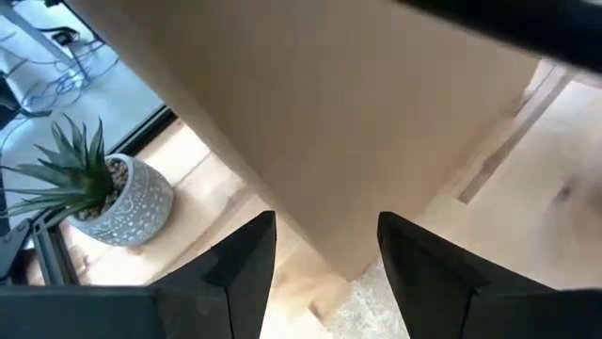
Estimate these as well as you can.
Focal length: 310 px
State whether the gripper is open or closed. Open
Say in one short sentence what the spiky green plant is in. The spiky green plant is in a grey patterned pot.
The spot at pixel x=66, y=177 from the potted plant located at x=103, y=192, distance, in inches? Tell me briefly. Straight line: 1.3 in.
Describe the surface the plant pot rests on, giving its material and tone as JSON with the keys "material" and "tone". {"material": "wood", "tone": "light"}
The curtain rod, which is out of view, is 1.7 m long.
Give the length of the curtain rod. 1.7 m
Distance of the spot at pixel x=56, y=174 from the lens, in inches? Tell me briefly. Looks like 11.0 in.
